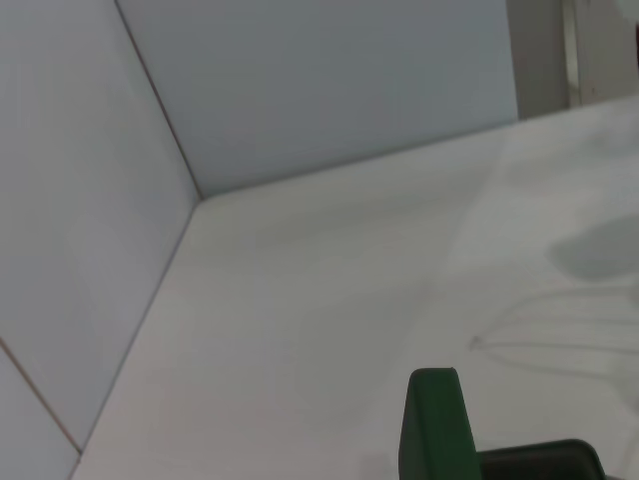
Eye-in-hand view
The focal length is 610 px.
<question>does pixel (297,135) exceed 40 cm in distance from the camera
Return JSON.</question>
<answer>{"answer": true}</answer>
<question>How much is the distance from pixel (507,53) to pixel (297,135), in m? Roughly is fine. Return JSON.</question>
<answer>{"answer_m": 0.25}</answer>
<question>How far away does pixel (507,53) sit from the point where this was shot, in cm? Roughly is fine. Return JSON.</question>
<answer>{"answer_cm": 66}</answer>
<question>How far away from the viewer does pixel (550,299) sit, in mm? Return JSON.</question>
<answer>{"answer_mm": 439}</answer>
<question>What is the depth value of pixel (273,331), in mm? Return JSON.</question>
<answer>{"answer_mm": 499}</answer>
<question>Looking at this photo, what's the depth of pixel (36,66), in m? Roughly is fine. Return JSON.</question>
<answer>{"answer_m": 0.48}</answer>
